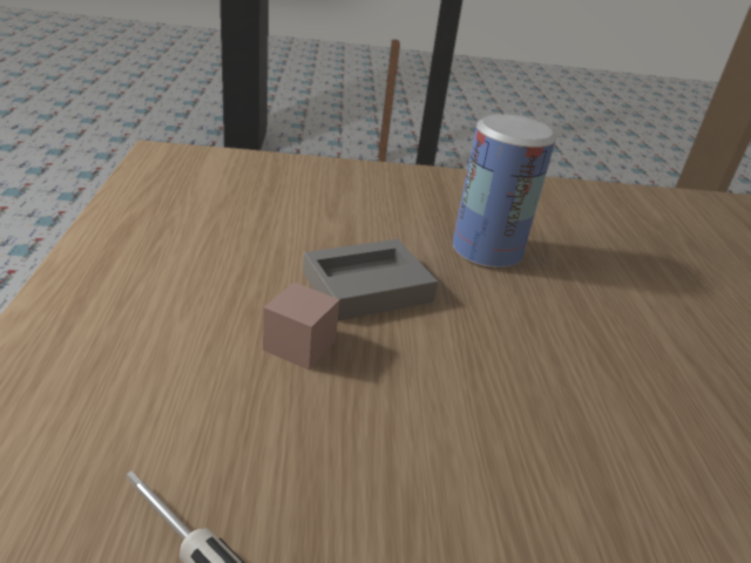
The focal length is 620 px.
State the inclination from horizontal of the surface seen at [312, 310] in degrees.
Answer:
Approx. 0°
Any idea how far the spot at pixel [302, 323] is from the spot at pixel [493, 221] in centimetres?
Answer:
Approx. 20.9 cm
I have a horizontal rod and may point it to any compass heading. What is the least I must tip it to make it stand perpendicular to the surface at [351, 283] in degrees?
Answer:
Approx. 90°
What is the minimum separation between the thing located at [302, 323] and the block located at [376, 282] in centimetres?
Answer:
Approx. 2.0 cm
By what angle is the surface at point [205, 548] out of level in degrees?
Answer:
Approx. 8°
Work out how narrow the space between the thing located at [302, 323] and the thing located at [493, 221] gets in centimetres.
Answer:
Approx. 16.8 cm
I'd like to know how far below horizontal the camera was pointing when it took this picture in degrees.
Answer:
Approx. 33°
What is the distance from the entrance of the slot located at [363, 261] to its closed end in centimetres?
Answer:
Approx. 1.1 cm
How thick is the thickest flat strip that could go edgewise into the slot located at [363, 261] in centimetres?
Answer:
Approx. 2.6 cm
